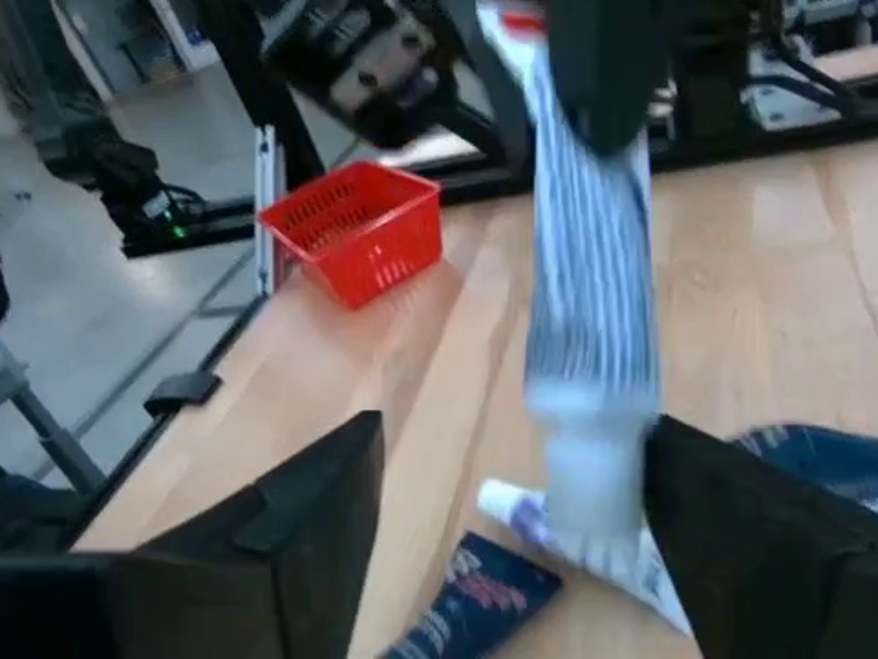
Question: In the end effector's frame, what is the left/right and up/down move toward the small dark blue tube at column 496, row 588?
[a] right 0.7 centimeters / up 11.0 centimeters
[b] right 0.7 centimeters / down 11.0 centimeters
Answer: [b]

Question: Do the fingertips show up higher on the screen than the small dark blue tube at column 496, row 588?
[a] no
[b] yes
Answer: [b]

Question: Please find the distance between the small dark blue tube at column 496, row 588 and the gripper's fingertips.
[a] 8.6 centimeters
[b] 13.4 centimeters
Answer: [b]

